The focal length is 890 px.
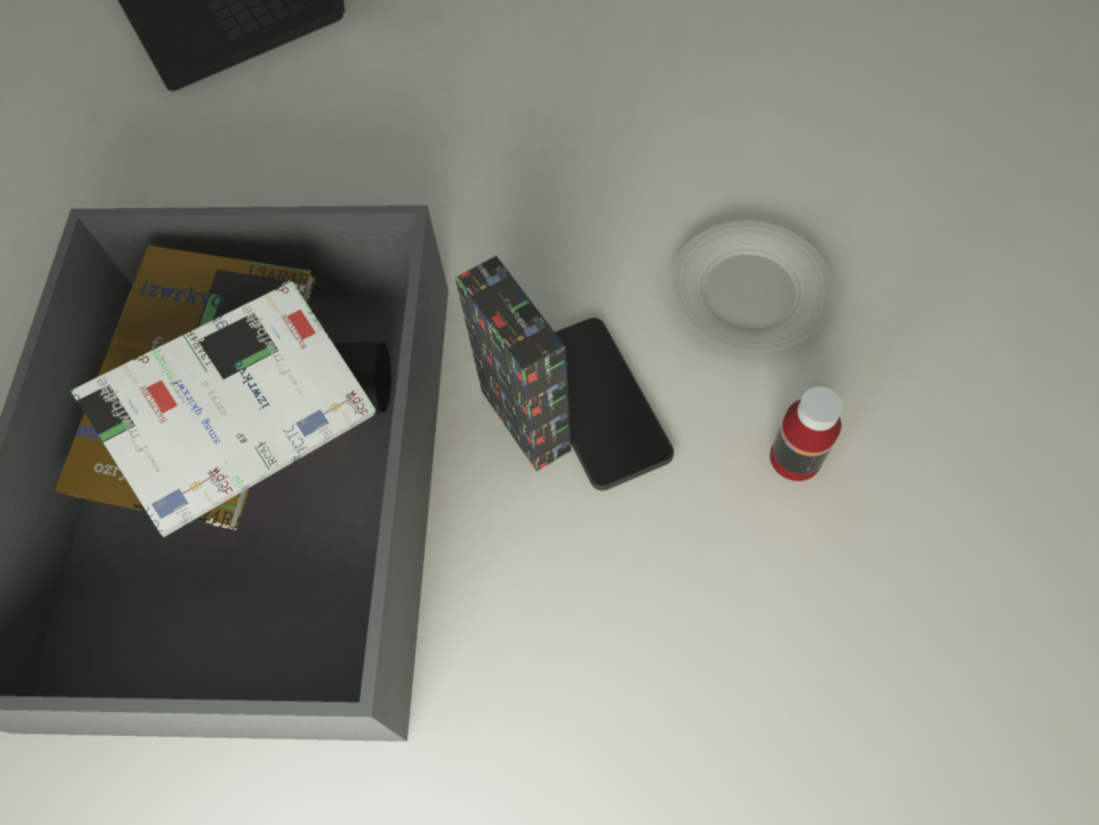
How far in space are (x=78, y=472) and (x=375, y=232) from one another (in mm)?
298

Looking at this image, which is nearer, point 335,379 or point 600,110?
point 335,379

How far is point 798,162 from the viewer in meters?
0.888

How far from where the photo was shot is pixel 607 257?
84.6 centimetres

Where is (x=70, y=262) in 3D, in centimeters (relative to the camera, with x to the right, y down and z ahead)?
(-39.2, -12.3, 73.1)

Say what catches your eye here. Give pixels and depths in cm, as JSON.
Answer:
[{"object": "phone", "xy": [609, 410], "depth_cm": 76.2}, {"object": "bottle", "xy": [807, 434], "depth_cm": 67.0}]

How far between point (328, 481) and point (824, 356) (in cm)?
44.3

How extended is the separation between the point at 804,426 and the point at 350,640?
15.05 inches

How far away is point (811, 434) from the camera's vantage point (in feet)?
2.193

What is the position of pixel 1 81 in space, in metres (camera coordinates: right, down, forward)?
(-0.608, -0.368, 0.991)

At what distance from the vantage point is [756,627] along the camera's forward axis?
68.2 centimetres

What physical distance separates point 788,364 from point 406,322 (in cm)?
33.7

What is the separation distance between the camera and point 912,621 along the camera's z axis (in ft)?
2.227

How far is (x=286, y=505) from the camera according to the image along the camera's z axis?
741 millimetres

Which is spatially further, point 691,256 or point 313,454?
point 691,256

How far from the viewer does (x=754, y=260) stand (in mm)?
831

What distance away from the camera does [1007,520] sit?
0.712 metres

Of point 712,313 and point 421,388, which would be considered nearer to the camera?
point 421,388
